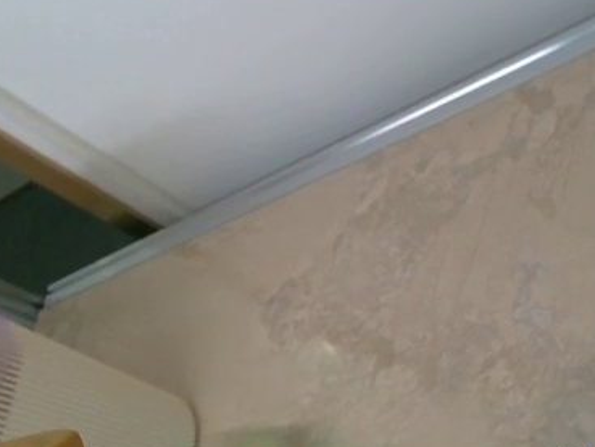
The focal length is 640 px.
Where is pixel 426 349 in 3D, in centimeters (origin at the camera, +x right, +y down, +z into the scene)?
(10.9, 10.5, 52.5)

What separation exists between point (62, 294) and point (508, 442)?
728 millimetres

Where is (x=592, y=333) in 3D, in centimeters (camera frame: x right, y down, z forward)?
(21.3, 7.9, 44.1)

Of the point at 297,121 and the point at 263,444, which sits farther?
the point at 297,121

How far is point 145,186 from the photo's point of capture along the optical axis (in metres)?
0.908

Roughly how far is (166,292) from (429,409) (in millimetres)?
407

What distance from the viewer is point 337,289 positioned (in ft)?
2.034

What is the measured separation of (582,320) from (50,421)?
411mm

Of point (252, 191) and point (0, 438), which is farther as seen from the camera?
point (252, 191)

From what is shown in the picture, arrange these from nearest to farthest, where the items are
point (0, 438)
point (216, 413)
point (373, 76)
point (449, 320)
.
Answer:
point (0, 438), point (449, 320), point (216, 413), point (373, 76)

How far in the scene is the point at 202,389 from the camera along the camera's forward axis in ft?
2.216

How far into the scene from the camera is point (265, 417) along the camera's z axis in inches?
23.73

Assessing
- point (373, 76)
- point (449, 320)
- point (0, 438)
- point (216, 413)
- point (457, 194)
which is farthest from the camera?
point (373, 76)

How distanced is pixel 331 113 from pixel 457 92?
179 millimetres

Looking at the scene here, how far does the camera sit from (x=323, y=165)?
2.369 feet

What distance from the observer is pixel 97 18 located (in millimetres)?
670

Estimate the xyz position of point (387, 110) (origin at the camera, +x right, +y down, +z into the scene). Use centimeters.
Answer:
(10.9, -13.5, 75.9)

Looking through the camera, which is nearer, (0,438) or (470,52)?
(0,438)

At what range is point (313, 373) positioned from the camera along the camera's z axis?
1.937 ft

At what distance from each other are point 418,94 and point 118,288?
0.471 m

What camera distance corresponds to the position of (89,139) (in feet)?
2.734

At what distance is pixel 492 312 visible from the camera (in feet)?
1.643

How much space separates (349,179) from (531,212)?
218 millimetres
